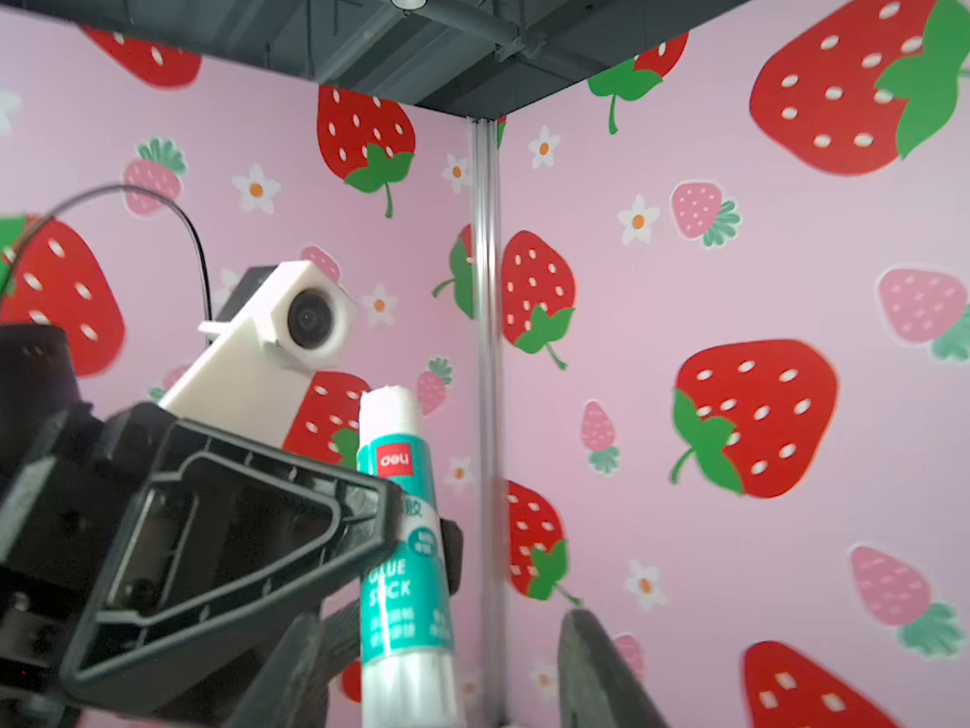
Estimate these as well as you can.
Only counting the approach direction, the label at (408, 583) is forward of the fingertip plane by 1.7 centimetres.
Seen from the wrist camera, the smooth white cylindrical glue stick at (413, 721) is offset from the fingertips by 0.5 centimetres left.
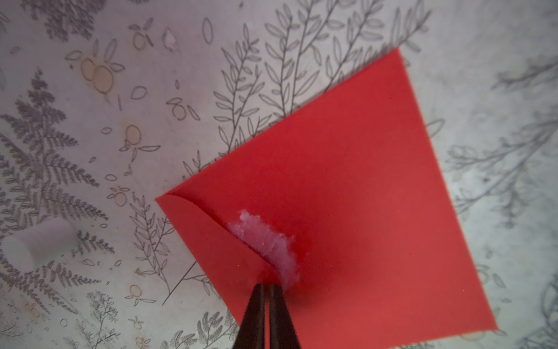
Only counting the approach direction, the white cylinder is forward of the fingertip plane by 0.9 centimetres.
Seen from the wrist camera, the small white glue crumb at (270, 242) is offset from the fingertips by 0.1 centimetres left.
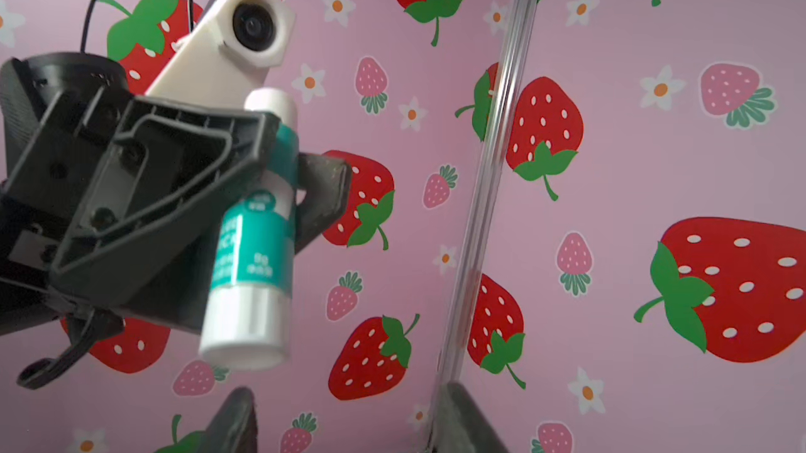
Only counting the approach direction, the teal label is forward of the fingertip plane by 2.7 centimetres.
Seen from the wrist camera, the small white plastic glue stick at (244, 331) is offset from the fingertips by 2.1 centimetres left.
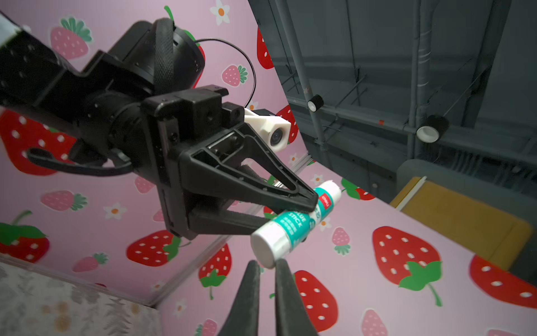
Only counting the approach direction, the smooth white cylindrical glue stick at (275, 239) is forward of the fingertip plane by 0.5 centimetres.
Seen from the wrist camera, the smooth white cylindrical glue stick is offset from the fingertips by 0.4 centimetres right.
